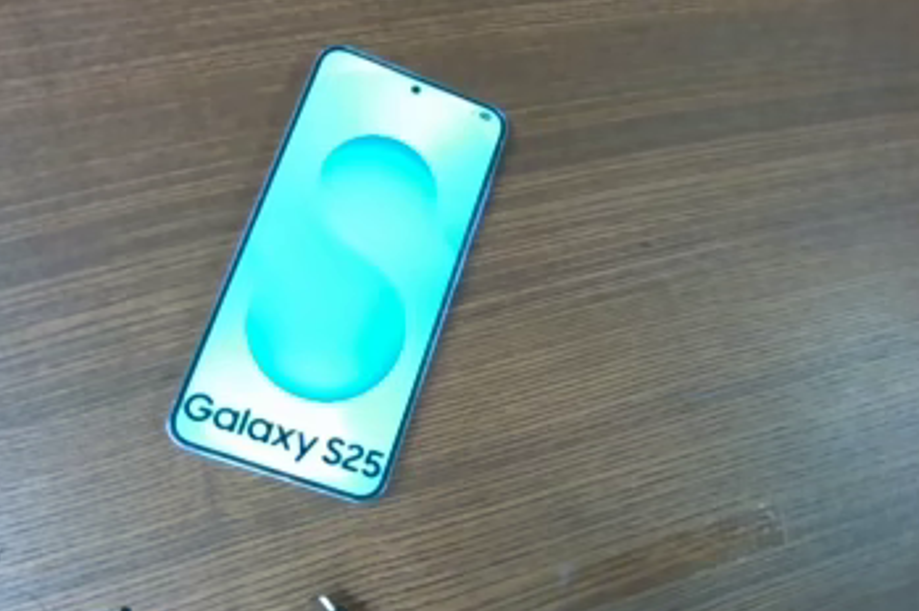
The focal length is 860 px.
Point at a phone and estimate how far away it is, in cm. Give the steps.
Position in the image: (304, 377)
Endpoints: (269, 472), (427, 79)
Apparent size = √((427 - 269)² + (472 - 79)²) = 424 px
Actual size ≈ 14.5 cm
Depth = focal length · actual size / apparent size = 860 · 14.5 / 424 = 29.4 cm
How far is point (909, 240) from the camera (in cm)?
35.7
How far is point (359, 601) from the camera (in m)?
0.274
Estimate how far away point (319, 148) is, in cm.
28.6
